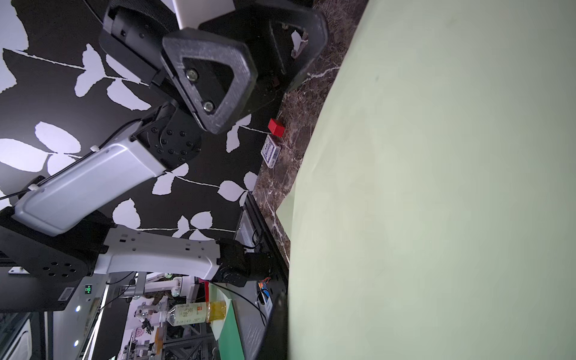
Estimate how far from the lens pixel (269,289) is.
~49.3 centimetres

From where this photo was taken, how far away is pixel (68,130)?
~50.6 centimetres

Relative to the camera, is pixel (250,33) farther off than pixel (199,260)? Reply YES or NO.
NO

Which one is deeper in the image, pixel (288,333) or pixel (286,291)?
Pixel (286,291)

What's the distance to pixel (249,268) from the camera position?
~46.8 centimetres

